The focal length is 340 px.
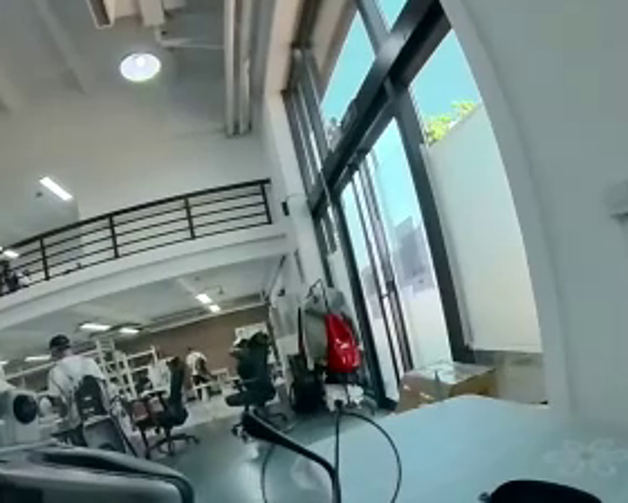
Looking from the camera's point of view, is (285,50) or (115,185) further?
(115,185)

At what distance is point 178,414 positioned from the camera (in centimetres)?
353.5

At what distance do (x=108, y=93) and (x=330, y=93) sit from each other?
12.768ft

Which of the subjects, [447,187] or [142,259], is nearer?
[447,187]

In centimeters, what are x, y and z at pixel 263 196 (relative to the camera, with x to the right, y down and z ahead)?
(-81.5, -90.5, 572.1)

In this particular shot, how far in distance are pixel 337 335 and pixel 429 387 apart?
74.91 inches

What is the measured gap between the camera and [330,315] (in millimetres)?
3536

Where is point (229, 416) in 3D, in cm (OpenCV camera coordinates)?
(-135.1, 245.0, 470.0)

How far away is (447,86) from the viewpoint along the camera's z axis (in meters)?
1.886

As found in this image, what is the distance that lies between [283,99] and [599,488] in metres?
5.648

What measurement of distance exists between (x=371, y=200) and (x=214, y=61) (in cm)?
421.8

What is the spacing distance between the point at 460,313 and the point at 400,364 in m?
1.007

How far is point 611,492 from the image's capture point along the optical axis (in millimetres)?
298

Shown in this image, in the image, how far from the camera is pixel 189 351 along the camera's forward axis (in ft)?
17.428

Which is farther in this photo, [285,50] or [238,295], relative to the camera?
[238,295]

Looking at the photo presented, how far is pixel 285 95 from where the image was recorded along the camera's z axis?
5221 mm

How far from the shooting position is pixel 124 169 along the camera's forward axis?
17.324 feet

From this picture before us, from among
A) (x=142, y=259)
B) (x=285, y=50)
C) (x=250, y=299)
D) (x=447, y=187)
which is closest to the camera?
(x=447, y=187)

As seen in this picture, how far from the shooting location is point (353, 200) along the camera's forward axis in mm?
3488

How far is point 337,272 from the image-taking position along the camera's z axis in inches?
170.71

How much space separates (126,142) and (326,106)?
3315 millimetres

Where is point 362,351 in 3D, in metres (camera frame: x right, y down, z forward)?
(0.524, 1.067, 3.544)

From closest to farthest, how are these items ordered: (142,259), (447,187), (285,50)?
(447,187) < (285,50) < (142,259)
